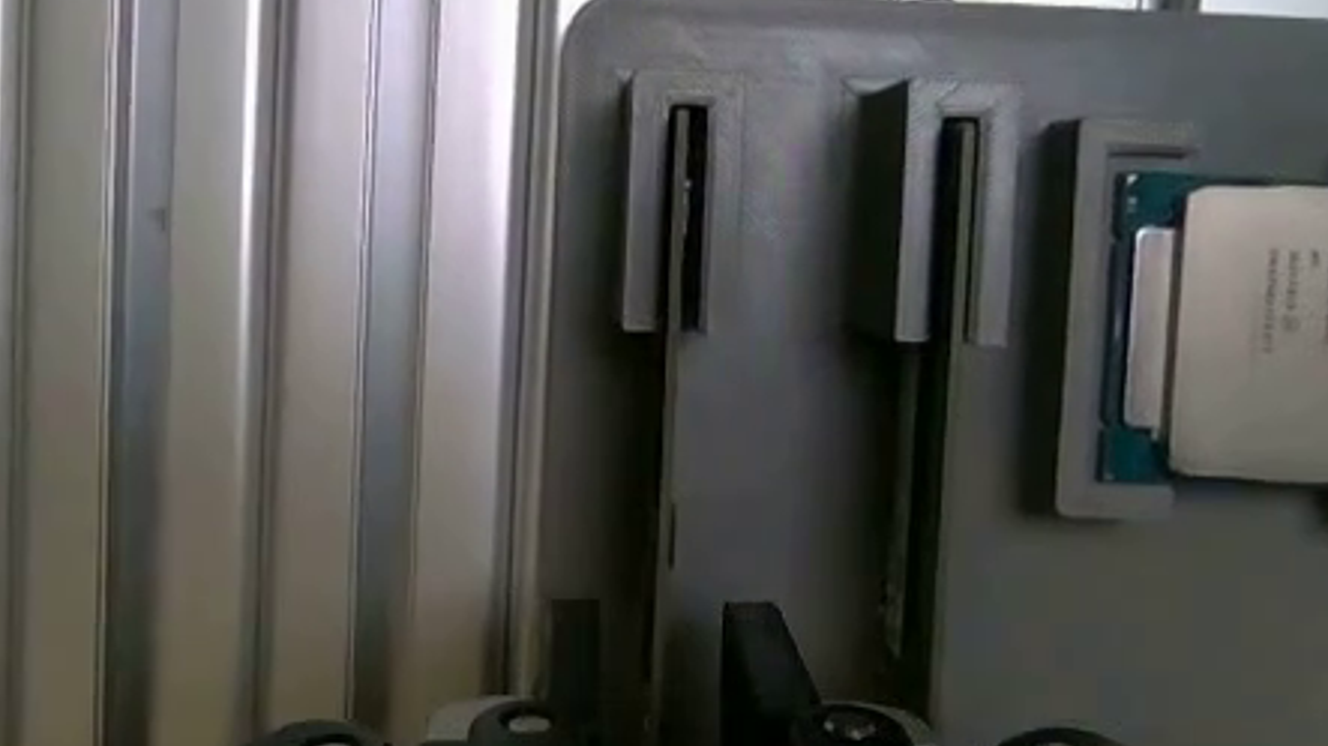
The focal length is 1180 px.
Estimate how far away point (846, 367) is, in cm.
17.9
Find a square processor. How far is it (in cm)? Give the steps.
Pixel: (1284, 346)
Opposite edges: (1283, 481), (1296, 187)
Size in the image = √((1296 − 1283)² + (481 − 187)²) = 294 px
Actual size ≈ 4.2 cm
Distance = focal length × actual size / size in the image = 1180 × 4.2 / 294 = 16.9 cm
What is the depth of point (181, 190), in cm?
18.5
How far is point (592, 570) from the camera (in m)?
0.18
